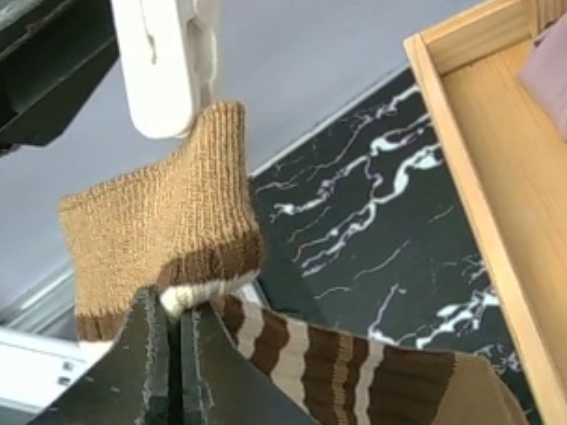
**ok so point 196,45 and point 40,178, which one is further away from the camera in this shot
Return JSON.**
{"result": "point 40,178"}

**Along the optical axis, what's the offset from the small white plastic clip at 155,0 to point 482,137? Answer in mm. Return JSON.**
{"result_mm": 491}

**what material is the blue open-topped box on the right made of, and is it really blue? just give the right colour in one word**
Tan

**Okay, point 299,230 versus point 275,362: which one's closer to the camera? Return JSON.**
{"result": "point 275,362"}

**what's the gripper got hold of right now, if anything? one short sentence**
It's pinching a striped knit fabric item that looks like a sock.

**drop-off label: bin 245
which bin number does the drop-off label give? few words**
Bin 245

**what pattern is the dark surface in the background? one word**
Marble

